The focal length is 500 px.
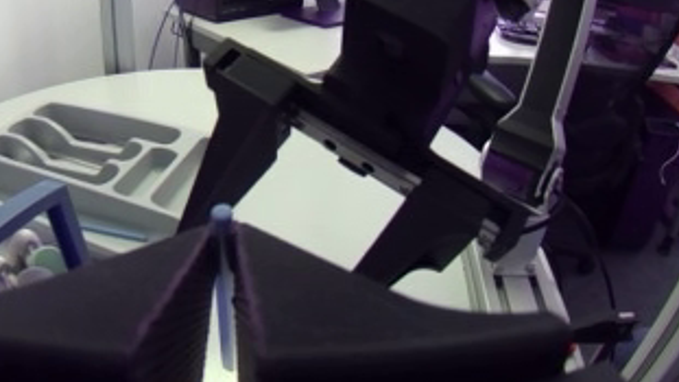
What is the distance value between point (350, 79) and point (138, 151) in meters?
0.520

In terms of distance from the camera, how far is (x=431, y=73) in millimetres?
178

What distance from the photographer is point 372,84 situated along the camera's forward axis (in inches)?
7.82

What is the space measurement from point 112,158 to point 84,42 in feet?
2.489

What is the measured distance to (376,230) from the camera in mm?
609

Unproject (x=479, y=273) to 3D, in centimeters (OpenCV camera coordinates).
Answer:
(14.5, 8.8, 49.3)

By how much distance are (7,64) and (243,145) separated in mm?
1003

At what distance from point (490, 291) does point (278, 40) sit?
100.0 cm

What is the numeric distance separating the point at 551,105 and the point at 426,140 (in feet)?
1.010

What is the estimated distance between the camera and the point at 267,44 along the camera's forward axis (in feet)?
4.056

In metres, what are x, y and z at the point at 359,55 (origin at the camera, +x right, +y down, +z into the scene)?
(0.009, -0.054, 0.196)

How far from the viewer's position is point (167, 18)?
1512 millimetres

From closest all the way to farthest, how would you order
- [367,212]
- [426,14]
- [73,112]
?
1. [426,14]
2. [367,212]
3. [73,112]

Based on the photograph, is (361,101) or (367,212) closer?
(361,101)

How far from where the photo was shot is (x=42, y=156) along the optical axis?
0.606 m

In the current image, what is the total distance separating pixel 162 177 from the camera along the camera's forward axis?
0.583 m

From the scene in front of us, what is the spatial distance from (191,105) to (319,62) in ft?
1.275

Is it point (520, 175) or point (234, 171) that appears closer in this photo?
point (234, 171)

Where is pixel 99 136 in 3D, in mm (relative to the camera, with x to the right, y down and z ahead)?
(-375, -79, 708)

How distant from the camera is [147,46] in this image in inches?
57.86

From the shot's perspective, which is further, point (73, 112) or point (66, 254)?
point (73, 112)

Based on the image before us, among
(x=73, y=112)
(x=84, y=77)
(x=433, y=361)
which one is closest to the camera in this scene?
(x=433, y=361)

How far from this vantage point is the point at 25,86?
96.4cm
